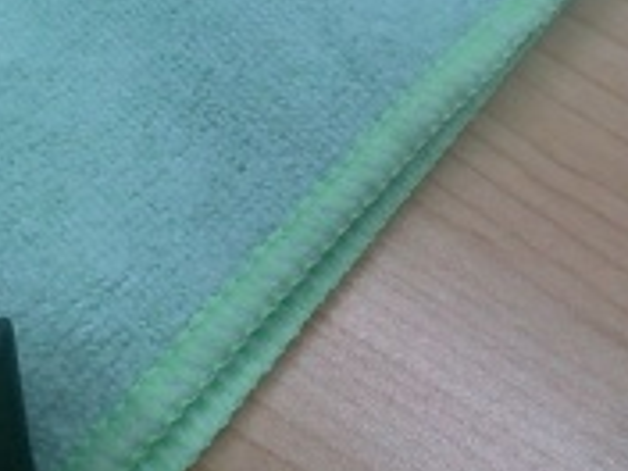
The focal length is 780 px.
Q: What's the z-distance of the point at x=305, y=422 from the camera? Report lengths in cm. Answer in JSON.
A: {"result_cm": 9.8}
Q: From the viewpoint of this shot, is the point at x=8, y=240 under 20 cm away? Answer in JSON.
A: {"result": true}
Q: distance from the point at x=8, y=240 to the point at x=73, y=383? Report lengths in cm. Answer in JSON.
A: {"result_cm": 2.1}
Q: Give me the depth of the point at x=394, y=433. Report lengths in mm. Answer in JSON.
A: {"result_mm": 97}
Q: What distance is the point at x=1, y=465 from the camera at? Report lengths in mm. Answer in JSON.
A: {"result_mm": 76}
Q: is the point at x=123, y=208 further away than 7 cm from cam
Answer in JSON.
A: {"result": true}
